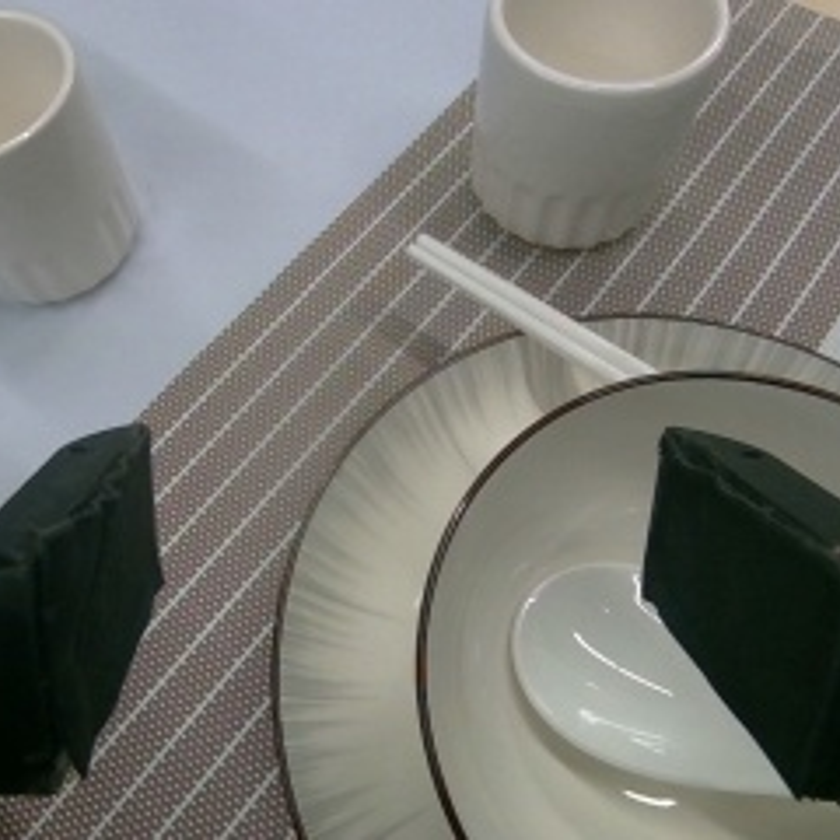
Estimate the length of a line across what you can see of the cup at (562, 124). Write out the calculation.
Physical span ≈ 6.0 cm
Endpoints: (474, 124), (691, 124)
Span in the image = 691 − 474 = 217 px
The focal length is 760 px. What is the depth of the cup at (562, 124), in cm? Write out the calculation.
Distance = focal length × physical span ÷ span in the image = 760 × 6.0 ÷ 217 = 21.0 cm
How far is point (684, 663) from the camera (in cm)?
16.3
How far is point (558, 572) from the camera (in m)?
0.177
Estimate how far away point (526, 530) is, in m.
0.166
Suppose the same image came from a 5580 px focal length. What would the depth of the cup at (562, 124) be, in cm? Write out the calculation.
Distance = focal length × physical span ÷ span in the image = 5580 × 6.0 ÷ 217 = 154.3 cm
